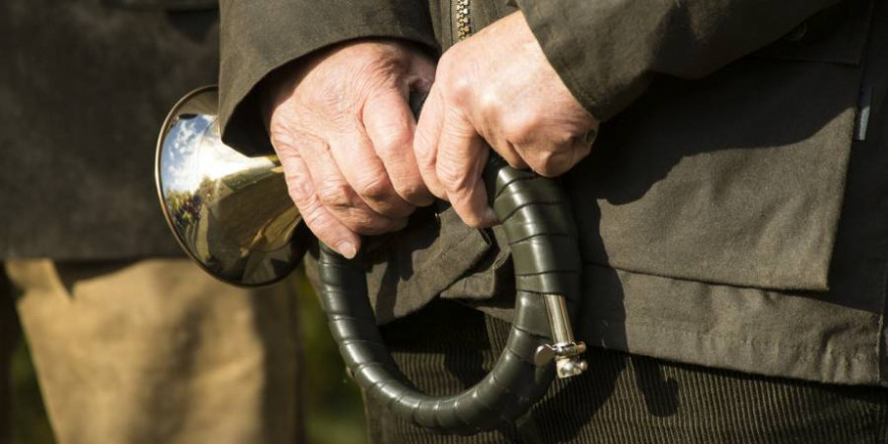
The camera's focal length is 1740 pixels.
> How far away from the viewer does the brass horn bell seen at <224, 199> sit?
98.0 cm
> Compute the real length of the brass horn bell seen at <224, 199>.
11.3 cm
